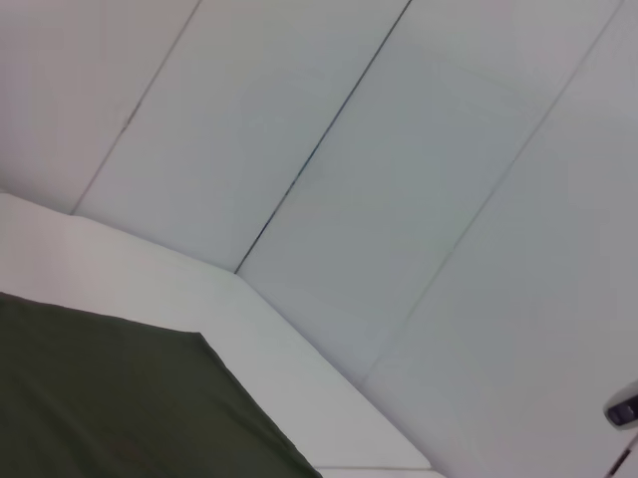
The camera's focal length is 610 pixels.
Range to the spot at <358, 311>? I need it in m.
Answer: 1.094 meters
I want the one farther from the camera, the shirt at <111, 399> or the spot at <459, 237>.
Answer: the spot at <459, 237>
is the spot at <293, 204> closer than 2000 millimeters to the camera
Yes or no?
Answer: yes
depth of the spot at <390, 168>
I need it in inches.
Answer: 44.5 inches
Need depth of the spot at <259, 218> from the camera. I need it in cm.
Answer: 124.3 centimeters
